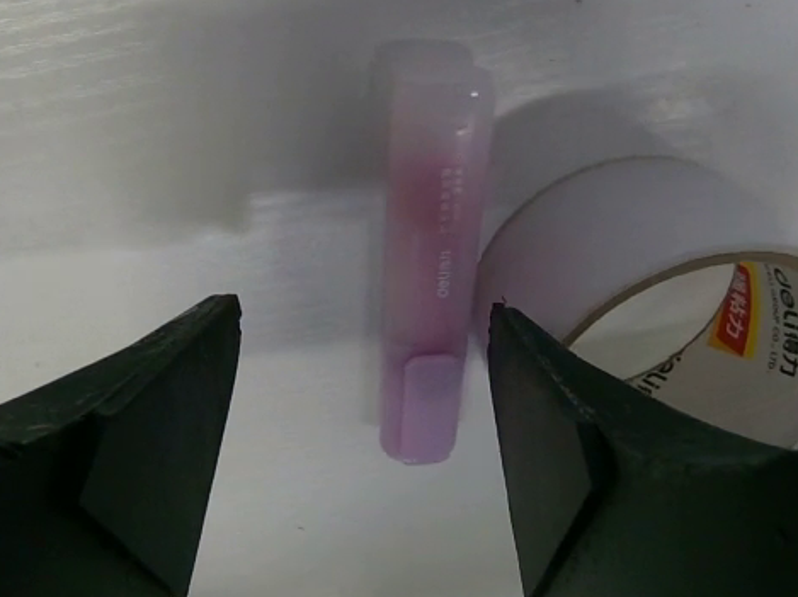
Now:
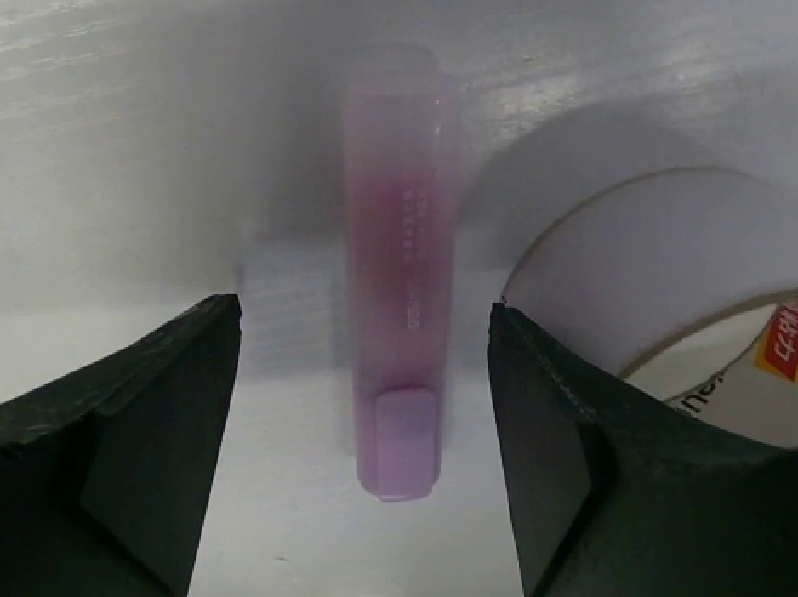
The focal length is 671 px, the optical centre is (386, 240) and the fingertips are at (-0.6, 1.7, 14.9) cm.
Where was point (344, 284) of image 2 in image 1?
[379, 255]
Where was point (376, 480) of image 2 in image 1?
[399, 443]
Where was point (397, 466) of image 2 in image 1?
[420, 430]
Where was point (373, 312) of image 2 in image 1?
[407, 281]
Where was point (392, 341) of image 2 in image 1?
[423, 308]
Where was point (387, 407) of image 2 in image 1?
[414, 372]
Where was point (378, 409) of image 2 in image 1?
[406, 374]
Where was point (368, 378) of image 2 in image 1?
[398, 343]
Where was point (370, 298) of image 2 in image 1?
[404, 269]
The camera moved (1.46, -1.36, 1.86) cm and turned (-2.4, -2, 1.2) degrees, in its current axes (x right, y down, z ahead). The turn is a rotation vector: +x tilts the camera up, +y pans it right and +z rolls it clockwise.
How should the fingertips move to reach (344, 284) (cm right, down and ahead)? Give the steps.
Match in image 1: (379, 255)
Lens distortion: small
Corrected for the turn = (379, 255) rotated by (2.4, 2, -1.2) degrees = (402, 227)
Shift in x = 402 − 344 = 58 px
Pixels from centre = 402 − 386 = 16 px
Depth = (focal length × move right − pixels from centre × move ahead) / shift = (671 × 1.46 − 16 × 1.86) / 58 = (979.66 − 29.76) / 58 = 949.9 / 58 = 16.4 cm
Right of the camera = (x − centre x) × depth / focal length = (344 − 386) × 16.4 / 671 = -1.0 cm
Down from the camera = (y − centre y) × depth / focal length = (284 − 240) × 16.4 / 671 = 1.1 cm
From the fingertips = (right, down, depth) − fingertips = (-1.0, 1.1, 16.4) − (-0.6, 1.7, 14.9) = (-0.4, -0.6, 1.5) cm
Would closing now pinch that exact spot? maybe
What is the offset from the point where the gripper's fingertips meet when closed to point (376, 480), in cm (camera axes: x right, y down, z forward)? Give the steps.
Match in image 1: (399, 443)
Lens distortion: small
Corrected for the turn = (399, 443) rotated by (2.4, 2, -1.2) degrees = (426, 412)
Shift in y = 412 − 480 = -68 px
Pixels from centre = 412 − 240 = 172 px
Depth = (focal length × move down − pixels from centre × move ahead) / shift = (671 × (-1.36) − 172 × 1.86) / (-68) = (-912.56 − 319.92) / (-68) = -1232.48 / (-68) = 18.1 cm
Right of the camera = (x − centre x) × depth / focal length = (376 − 386) × 18.1 / 671 = -0.3 cm
Down from the camera = (y − centre y) × depth / focal length = (480 − 240) × 18.1 / 671 = 6.5 cm
From the fingertips = (right, down, depth) − fingertips = (-0.3, 6.5, 18.1) − (-0.6, 1.7, 14.9) = (0.3, 4.8, 3.2) cm
Would closing now pinch that exact spot? no
